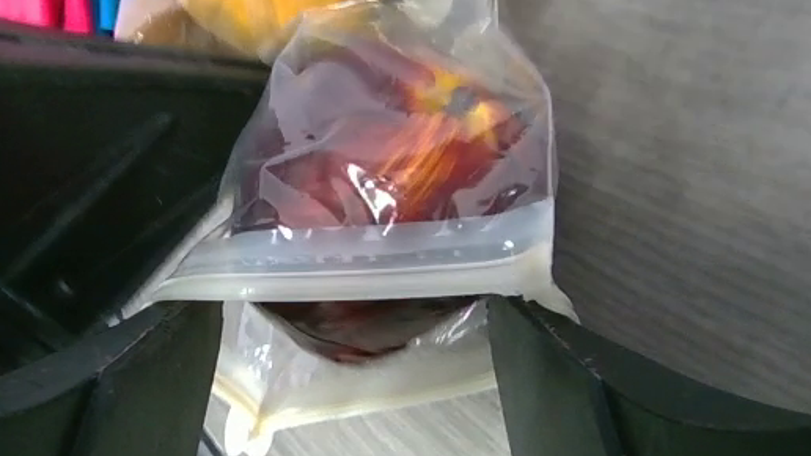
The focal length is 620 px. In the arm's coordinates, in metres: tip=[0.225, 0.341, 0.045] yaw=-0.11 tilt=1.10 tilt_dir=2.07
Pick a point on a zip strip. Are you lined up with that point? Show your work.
Zip strip: at (360, 260)
Where the gripper would land, going straight down: (350, 298)
Error right in the image ≈ 0.033 m
Error up in the image ≈ 0.015 m
Image right, in the arm's axes = (cos(yaw), sin(yaw)) = (cos(-0.11), sin(-0.11)) = (0.994, -0.110)
Image up, in the arm's axes = (-sin(yaw), cos(yaw)) = (0.110, 0.994)
Move = error right * image right + error up * image up = 0.033 * (0.994, -0.110) + 0.015 * (0.110, 0.994) = (0.034, 0.011) m
Target = tip + move = (0.225, 0.341) + (0.034, 0.011) = (0.259, 0.352) m
Distance to move = sqrt(0.034^2 + 0.011^2) = 0.036 m
Lined up (within 0.02 m)? 0.036 >= 0.02, so no
